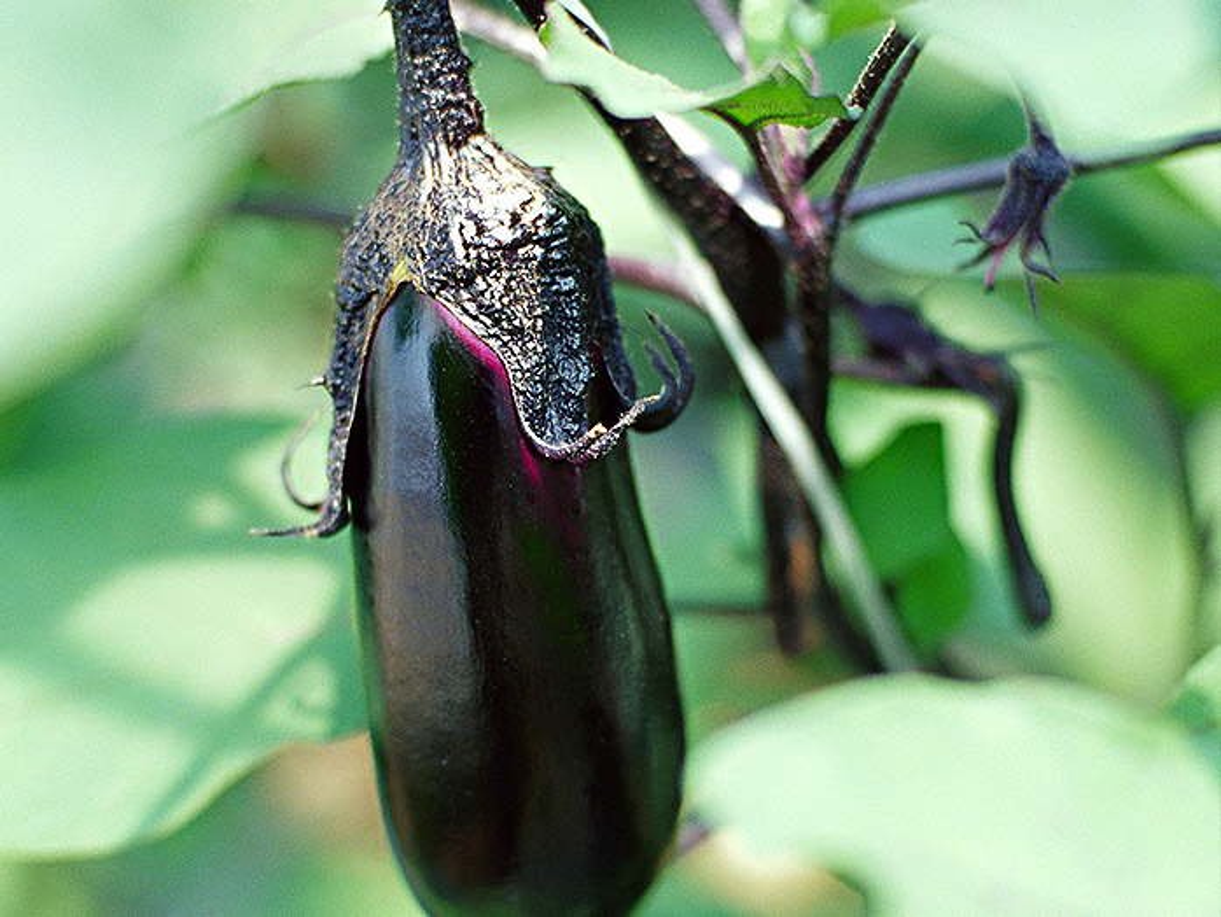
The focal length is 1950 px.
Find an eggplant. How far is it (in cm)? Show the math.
Position in the image: (504, 643)
Endpoints: (420, 296), (567, 910)
Size in pixels = sqrt((567 - 420)^2 + (910 - 296)^2) = 631 px
Physical size ≈ 11.5 cm
Depth = focal length * physical size / size in pixels = 1950 * 11.5 / 631 = 35.5 cm
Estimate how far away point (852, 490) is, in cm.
46.6
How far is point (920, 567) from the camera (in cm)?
47.5
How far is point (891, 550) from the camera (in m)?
0.462
